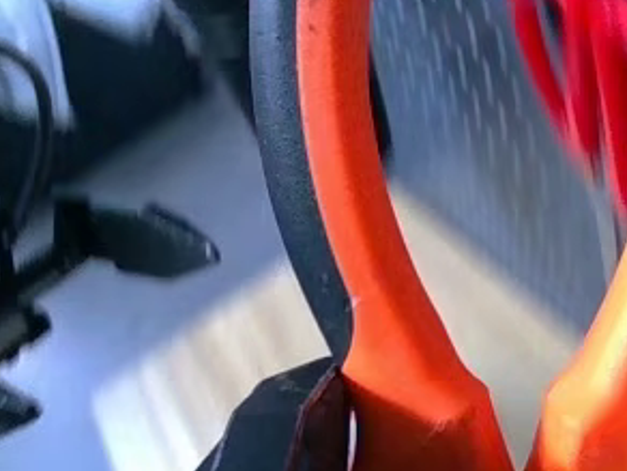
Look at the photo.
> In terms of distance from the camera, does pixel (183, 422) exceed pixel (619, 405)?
Yes.
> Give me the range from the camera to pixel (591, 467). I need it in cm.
Maybe 8.2 centimetres.
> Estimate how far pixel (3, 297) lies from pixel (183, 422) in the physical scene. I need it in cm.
I get 27.8 centimetres.
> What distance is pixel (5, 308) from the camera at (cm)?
I'd say 31.6 centimetres.
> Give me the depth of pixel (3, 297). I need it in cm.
The depth is 31.7 centimetres.
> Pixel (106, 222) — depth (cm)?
It's about 33.7 centimetres away.
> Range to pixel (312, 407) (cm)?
Roughly 8.1 centimetres from the viewpoint.
